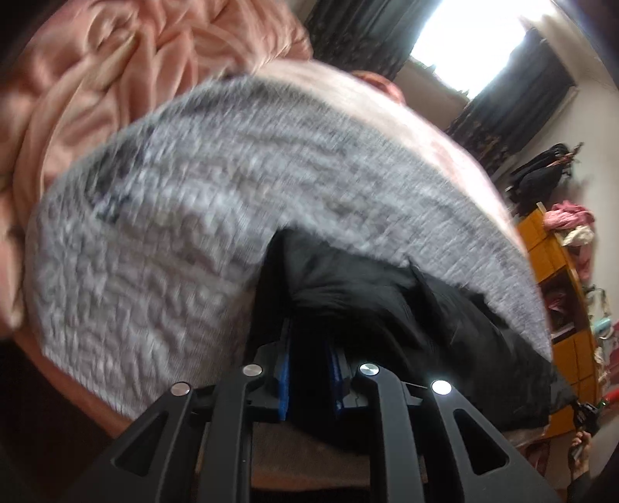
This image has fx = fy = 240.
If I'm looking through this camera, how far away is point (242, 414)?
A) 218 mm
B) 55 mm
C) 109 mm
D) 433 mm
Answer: B)
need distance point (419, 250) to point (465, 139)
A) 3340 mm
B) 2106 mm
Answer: A)
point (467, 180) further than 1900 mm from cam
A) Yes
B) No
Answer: B)
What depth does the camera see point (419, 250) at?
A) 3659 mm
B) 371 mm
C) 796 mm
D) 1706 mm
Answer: B)
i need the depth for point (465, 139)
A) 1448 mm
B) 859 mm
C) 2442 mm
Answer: C)
